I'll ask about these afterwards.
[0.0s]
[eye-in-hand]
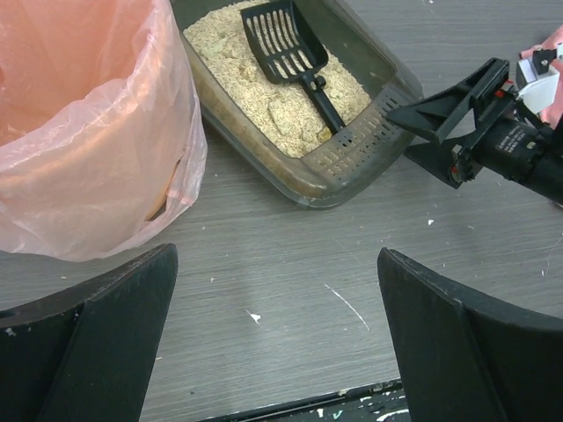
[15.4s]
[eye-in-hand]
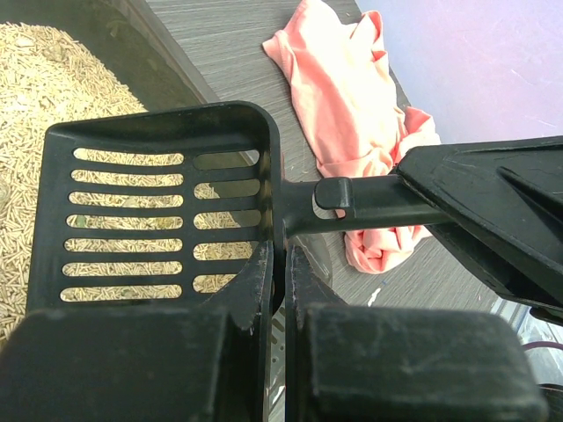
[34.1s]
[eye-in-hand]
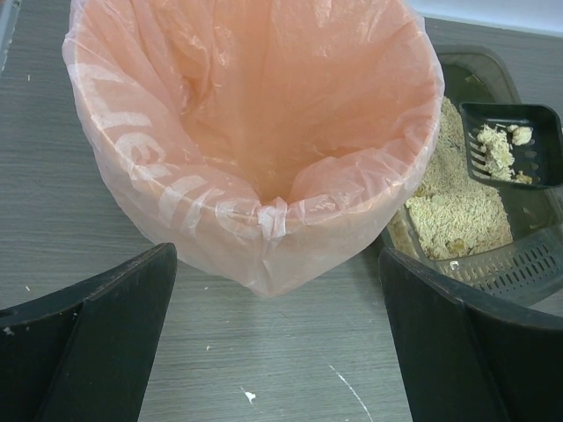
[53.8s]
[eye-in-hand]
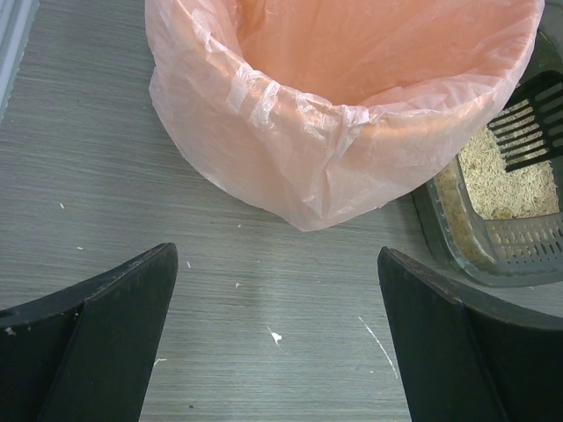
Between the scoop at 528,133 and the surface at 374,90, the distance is 29 centimeters.
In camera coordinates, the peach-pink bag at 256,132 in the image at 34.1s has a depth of 39 centimeters.
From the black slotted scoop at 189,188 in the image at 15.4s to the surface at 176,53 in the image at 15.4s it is 13 centimeters.
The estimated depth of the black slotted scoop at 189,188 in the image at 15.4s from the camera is 17 centimeters.
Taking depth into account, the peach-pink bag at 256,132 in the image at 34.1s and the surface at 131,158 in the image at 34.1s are 23 centimeters apart.
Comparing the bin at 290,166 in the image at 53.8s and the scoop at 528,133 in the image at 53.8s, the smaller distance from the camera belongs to the bin.
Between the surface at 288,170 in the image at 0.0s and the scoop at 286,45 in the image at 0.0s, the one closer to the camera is the surface at 288,170 in the image at 0.0s.
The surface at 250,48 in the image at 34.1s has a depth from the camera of 32 centimeters.
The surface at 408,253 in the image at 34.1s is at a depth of 38 centimeters.
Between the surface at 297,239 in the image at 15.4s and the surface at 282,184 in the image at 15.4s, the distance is 12 centimeters.
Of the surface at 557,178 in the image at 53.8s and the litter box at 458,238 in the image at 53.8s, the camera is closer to the litter box at 458,238 in the image at 53.8s.
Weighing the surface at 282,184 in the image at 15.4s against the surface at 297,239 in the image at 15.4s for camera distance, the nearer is the surface at 282,184 in the image at 15.4s.
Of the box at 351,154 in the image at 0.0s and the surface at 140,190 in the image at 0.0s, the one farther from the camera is the box at 351,154 in the image at 0.0s.
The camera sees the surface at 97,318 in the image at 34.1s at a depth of 9 centimeters.
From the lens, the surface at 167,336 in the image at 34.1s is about 37 centimeters away.
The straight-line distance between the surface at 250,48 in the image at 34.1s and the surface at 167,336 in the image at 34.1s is 31 centimeters.
